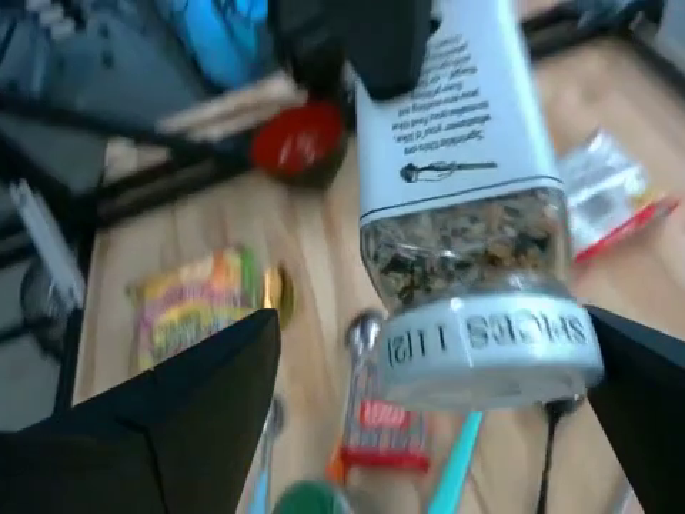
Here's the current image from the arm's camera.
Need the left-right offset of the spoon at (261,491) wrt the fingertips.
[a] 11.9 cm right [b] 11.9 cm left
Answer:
b
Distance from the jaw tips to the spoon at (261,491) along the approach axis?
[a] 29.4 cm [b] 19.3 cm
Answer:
b
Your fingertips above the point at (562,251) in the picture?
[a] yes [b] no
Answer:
b
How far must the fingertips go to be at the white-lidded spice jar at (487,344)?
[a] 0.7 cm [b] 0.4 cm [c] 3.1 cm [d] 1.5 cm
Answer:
c
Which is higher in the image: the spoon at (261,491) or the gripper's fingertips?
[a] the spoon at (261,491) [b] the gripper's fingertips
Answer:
b
